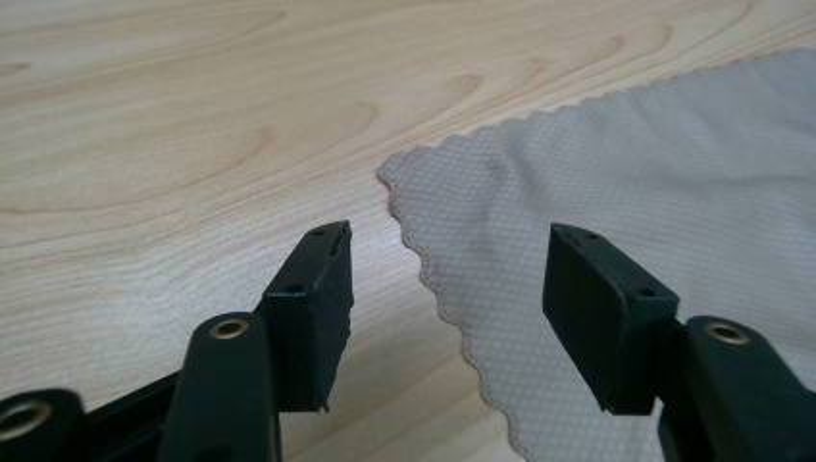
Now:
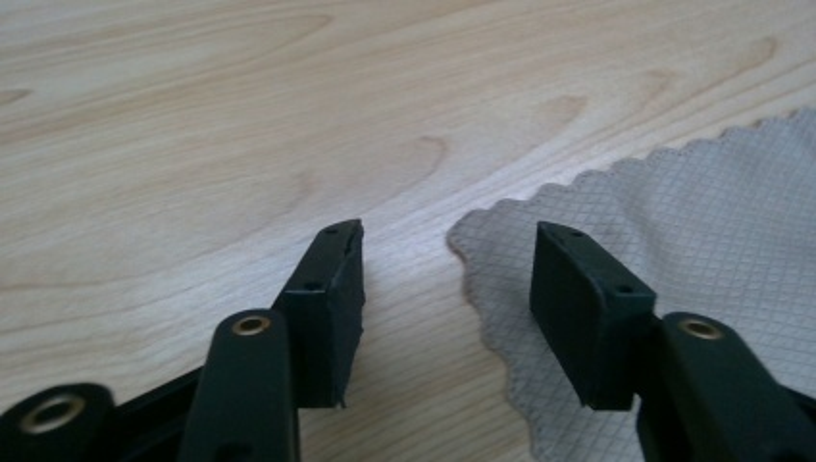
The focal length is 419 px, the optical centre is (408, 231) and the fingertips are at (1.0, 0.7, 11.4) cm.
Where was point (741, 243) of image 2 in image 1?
[590, 175]
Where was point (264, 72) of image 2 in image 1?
[230, 53]
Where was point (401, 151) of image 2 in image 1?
[341, 112]
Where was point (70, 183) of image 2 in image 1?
[71, 135]
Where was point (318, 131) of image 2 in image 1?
[275, 97]
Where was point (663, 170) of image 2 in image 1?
[537, 126]
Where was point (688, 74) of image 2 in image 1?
[559, 60]
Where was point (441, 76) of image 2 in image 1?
[372, 58]
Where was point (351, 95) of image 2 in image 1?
[301, 71]
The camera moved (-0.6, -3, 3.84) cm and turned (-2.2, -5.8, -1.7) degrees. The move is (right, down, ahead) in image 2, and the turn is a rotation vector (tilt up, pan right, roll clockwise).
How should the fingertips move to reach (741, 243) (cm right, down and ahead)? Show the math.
In image 1: (590, 175)
Lens distortion: small
Corrected for the turn = (590, 175) rotated by (2.2, 5.8, 1.7) degrees = (646, 162)
Disparity in x = 646 − 741 = -95 px
Pixels from centre = 646 − 408 = 238 px
Depth = (focal length × move right − pixels from centre × move ahead) ÷ disparity = (419 × (-0.6) − 238 × 3.84) ÷ (-95) = (-251.4 − 913.92) ÷ (-95) = -1165.32 ÷ (-95) = 12.3 cm
Right of the camera = (x − centre x) × depth ÷ focal length = (741 − 408) × 12.3 ÷ 419 = 9.8 cm
Down from the camera = (y − centre y) × depth ÷ focal length = (243 − 231) × 12.3 ÷ 419 = 0.4 cm
Offset = (right, down, depth) − fingertips = (9.8, 0.4, 12.3) − (1.0, 0.7, 11.4) = (8.8, -0.3, 0.9) cm
Between the fingers? no
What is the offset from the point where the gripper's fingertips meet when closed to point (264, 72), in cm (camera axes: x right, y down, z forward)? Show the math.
In image 1: (230, 53)
Lens distortion: small
Corrected for the turn = (230, 53) rotated by (2.2, 5.8, 1.7) degrees = (281, 36)
Disparity in y = 36 − 72 = -36 px
Pixels from centre = 36 − 231 = -195 px
Depth = (focal length × move down − pixels from centre × move ahead) ÷ disparity = (419 × (-3) − (-195) × 3.84) ÷ (-36) = (-1257 − (-748.8)) ÷ (-36) = -508.2 ÷ (-36) = 14.1 cm
Right of the camera = (x − centre x) × depth ÷ focal length = (264 − 408) × 14.1 ÷ 419 = -4.8 cm
Down from the camera = (y − centre y) × depth ÷ focal length = (72 − 231) × 14.1 ÷ 419 = -5.4 cm
Offset = (right, down, depth) − fingertips = (-4.8, -5.4, 14.1) − (1.0, 0.7, 11.4) = (-5.8, -6.1, 2.7) cm
Between the fingers? no
